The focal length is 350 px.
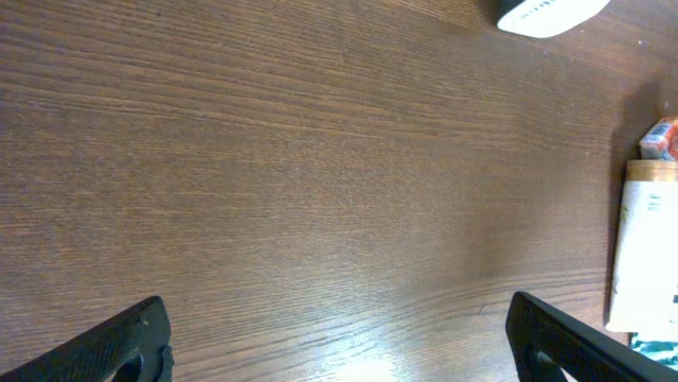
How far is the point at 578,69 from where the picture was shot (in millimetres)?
388

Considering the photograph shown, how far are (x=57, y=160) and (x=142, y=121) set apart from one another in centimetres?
4.7

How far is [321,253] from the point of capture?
0.828 feet

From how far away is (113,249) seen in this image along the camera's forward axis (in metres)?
0.196

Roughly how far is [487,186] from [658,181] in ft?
0.806

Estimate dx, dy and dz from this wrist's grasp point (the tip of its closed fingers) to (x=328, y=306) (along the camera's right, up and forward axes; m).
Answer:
(-0.008, -0.052, 0.161)

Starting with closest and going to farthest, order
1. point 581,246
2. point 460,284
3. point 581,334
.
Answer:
point 581,334 → point 460,284 → point 581,246

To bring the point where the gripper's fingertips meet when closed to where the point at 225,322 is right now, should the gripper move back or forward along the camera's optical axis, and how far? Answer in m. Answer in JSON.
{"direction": "forward", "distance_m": 0.128}

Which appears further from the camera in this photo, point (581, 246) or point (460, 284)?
point (581, 246)

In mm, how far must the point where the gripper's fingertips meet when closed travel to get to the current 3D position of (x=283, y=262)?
151

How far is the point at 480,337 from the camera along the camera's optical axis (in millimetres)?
326

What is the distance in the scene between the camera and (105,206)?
19.4cm

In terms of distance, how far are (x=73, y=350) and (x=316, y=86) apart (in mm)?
215

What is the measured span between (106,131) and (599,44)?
50.8cm

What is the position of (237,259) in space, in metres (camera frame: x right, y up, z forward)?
(-0.068, -0.045, 0.226)

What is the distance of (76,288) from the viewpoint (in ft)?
0.618

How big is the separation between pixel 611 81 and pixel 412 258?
0.358 m

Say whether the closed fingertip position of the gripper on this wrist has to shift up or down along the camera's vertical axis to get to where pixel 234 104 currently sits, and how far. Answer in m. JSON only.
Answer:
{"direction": "up", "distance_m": 0.090}

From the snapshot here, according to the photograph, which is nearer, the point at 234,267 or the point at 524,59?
the point at 234,267

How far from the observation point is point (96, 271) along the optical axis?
0.192 meters

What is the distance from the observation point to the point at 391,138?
0.277 m

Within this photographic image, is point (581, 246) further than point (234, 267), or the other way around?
point (581, 246)

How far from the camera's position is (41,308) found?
18.2 cm

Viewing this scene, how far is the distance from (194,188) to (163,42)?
0.089 meters

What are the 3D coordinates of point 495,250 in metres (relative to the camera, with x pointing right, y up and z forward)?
(0.150, -0.058, 0.333)

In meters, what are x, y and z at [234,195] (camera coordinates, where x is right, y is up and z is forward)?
(-0.069, -0.003, 0.225)

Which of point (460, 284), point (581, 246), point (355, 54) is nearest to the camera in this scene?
point (355, 54)
